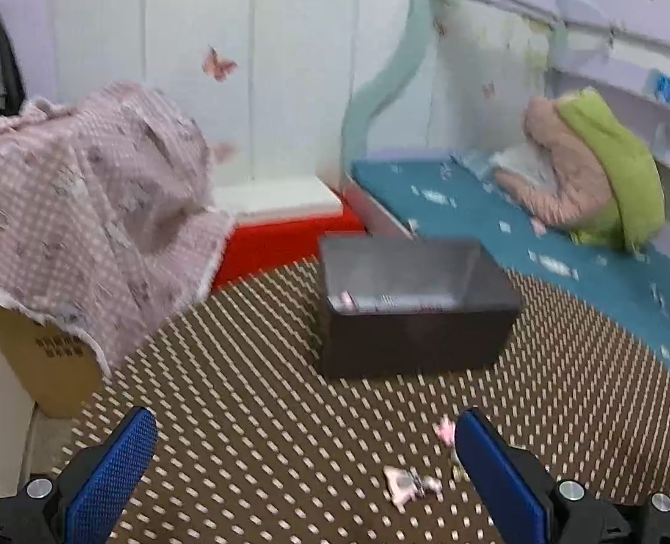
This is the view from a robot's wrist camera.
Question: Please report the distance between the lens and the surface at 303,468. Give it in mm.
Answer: 205mm or so.

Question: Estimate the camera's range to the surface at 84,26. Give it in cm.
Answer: Around 89.8cm.

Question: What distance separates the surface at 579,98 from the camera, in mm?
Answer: Depth: 1097mm.

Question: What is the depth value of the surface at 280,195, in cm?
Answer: The surface at 280,195 sits about 136.7cm away.

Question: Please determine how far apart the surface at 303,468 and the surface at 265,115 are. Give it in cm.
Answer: They're about 139.1cm apart.

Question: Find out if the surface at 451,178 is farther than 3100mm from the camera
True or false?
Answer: false

